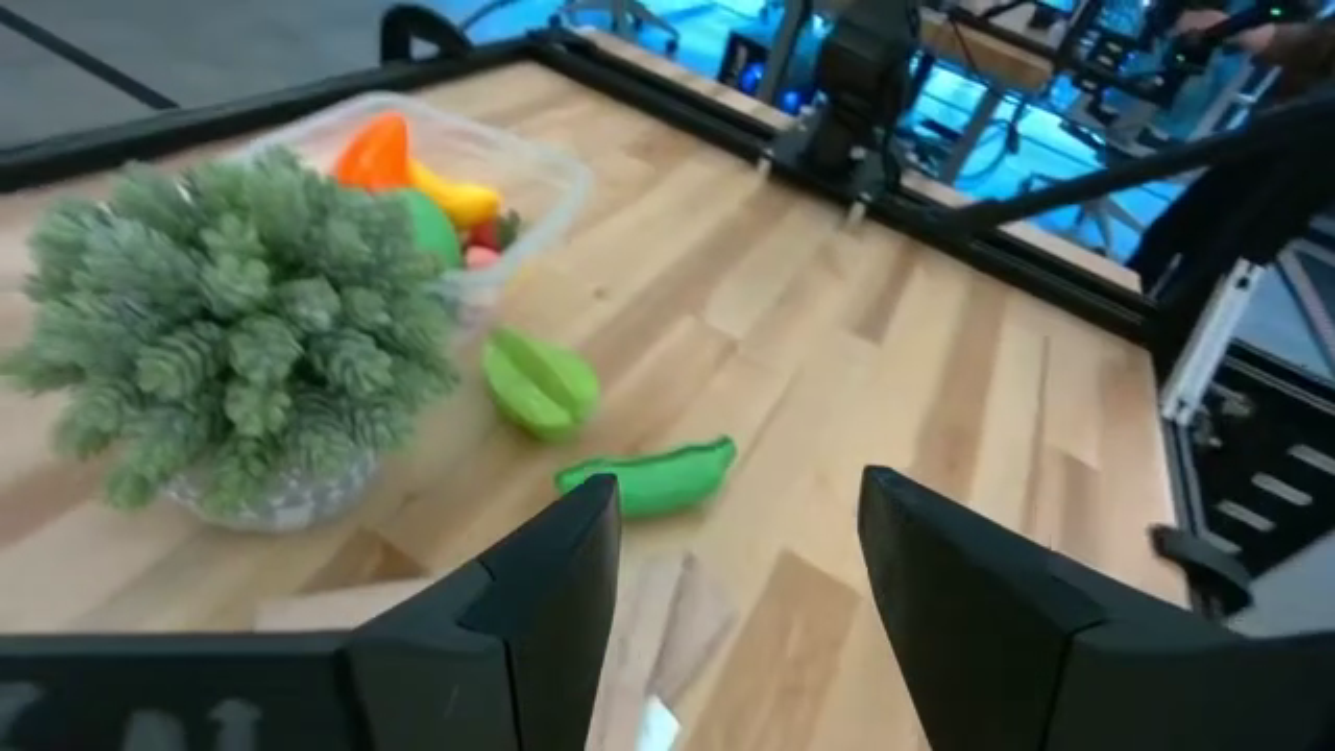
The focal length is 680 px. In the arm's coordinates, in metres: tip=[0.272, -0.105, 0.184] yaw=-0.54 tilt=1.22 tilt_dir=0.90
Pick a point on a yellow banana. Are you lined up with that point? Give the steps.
Yellow banana: pixel (464, 203)
Going straight down, the gripper lands: below the picture
Error right in the picture ~ -0.105 m
Error up in the picture ~ 0.349 m
Picture right, in the arm's axes = (cos(yaw), sin(yaw)) = (cos(-0.54), sin(-0.54)) = (0.858, -0.514)
Picture up, in the arm's axes = (-sin(yaw), cos(yaw)) = (0.514, 0.858)
Move = error right * picture right + error up * picture up = -0.105 * (0.858, -0.514) + 0.349 * (0.514, 0.858) = (0.089, 0.353) m
Target = tip + move = (0.272, -0.105) + (0.089, 0.353) = (0.361, 0.248) m
Length of the move = sqrt(0.089**2 + 0.353**2) = 0.364 m
Lined up (within 0.02 m)? 0.364 >= 0.02, so no
